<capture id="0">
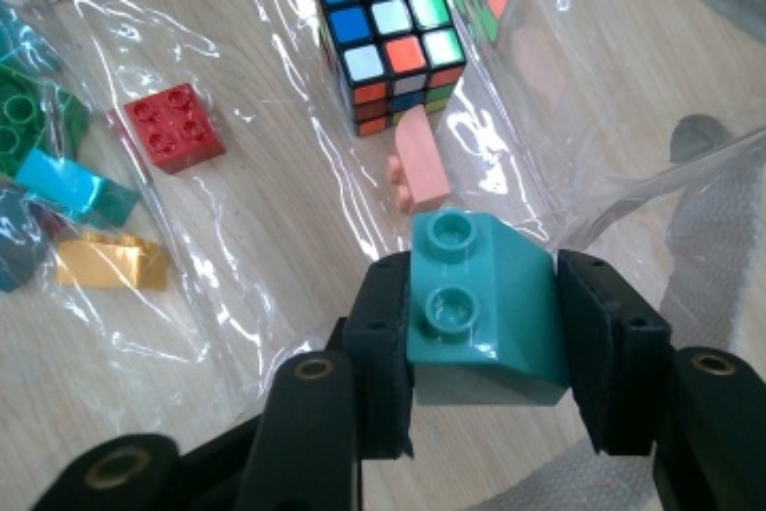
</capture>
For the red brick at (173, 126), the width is 31 mm.
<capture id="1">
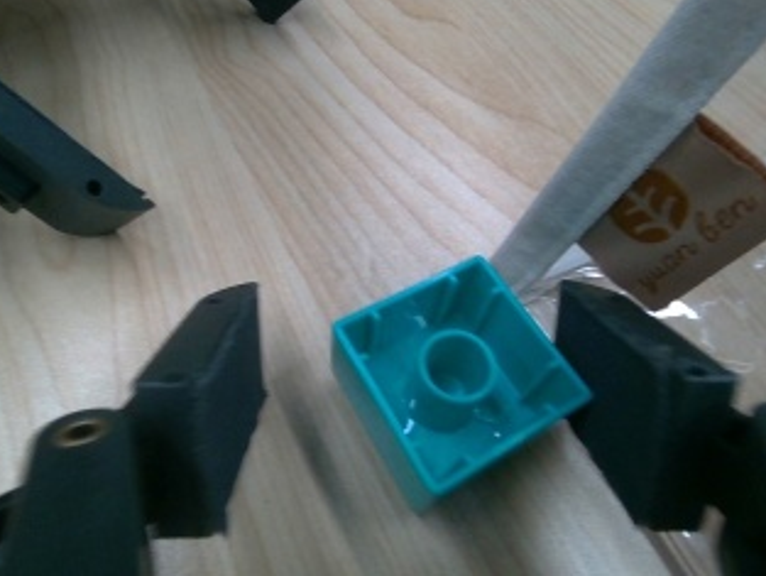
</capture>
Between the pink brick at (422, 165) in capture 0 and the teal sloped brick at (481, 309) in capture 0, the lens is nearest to the teal sloped brick.
